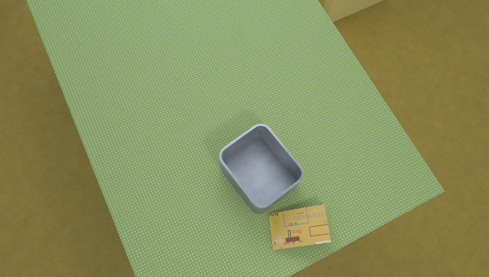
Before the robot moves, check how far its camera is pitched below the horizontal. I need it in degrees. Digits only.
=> 71
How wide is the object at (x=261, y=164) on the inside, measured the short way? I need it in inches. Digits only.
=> 6
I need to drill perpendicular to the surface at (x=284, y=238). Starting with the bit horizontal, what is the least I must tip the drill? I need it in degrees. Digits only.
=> 65
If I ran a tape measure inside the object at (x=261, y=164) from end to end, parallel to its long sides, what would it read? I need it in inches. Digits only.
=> 7
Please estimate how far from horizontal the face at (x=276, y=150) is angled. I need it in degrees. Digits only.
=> 89
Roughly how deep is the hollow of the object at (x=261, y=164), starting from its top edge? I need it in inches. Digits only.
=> 4
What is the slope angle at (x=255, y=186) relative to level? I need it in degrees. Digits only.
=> 0
